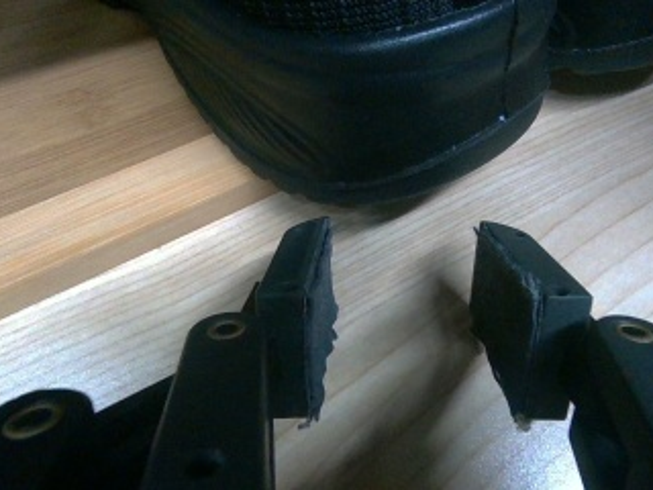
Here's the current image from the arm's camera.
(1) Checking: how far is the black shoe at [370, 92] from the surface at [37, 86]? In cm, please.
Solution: 11.8cm
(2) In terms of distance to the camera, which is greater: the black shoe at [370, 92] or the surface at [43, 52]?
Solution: the surface at [43, 52]
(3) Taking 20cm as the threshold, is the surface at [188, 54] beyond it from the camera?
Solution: no
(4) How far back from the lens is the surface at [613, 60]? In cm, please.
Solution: 11.7cm
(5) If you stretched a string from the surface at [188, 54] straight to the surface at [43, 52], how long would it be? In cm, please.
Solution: 7.3cm
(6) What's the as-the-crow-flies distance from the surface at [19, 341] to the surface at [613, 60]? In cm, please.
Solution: 16.9cm
